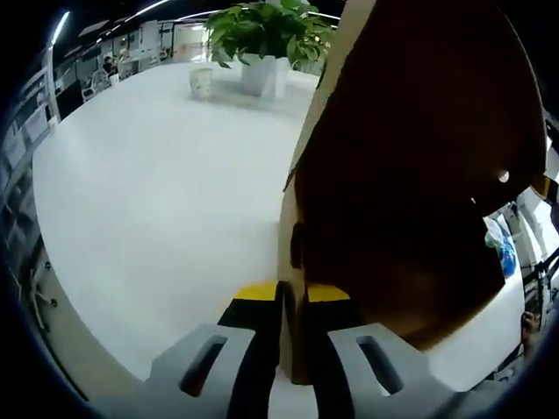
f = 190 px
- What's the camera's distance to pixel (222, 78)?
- Close to 56.6 centimeters.
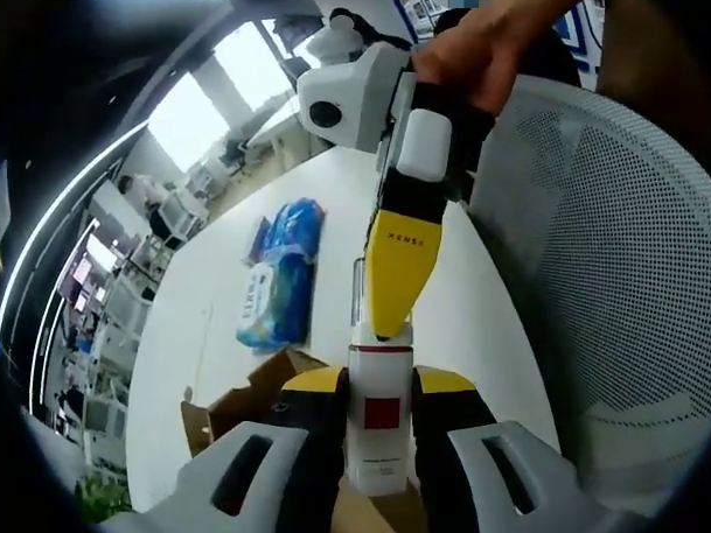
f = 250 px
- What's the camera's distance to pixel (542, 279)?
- Close to 20.1 centimeters.
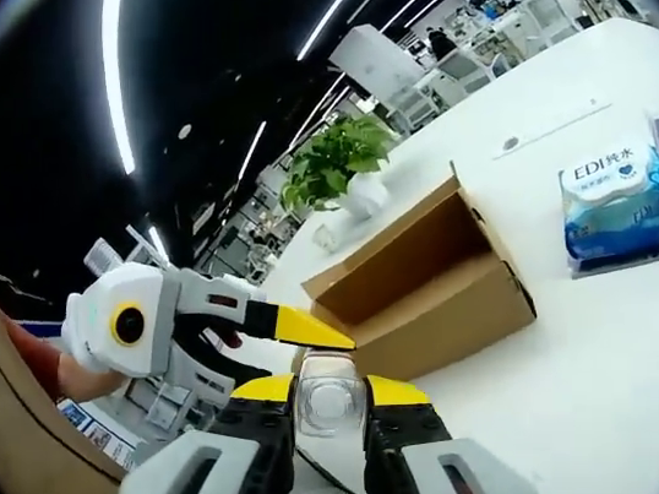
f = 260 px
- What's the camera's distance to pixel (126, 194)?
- Close to 250.5 centimeters.
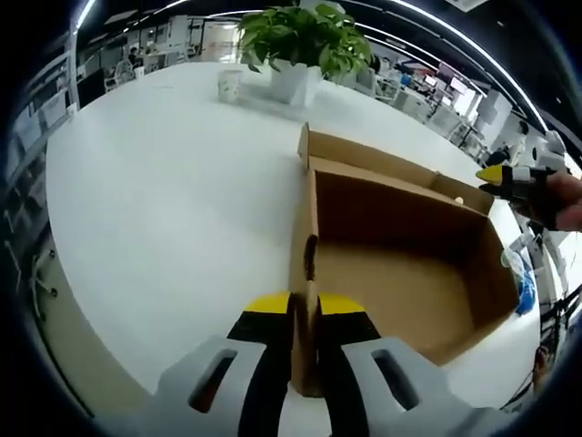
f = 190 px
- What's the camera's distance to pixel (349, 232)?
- Close to 20.0 centimeters.
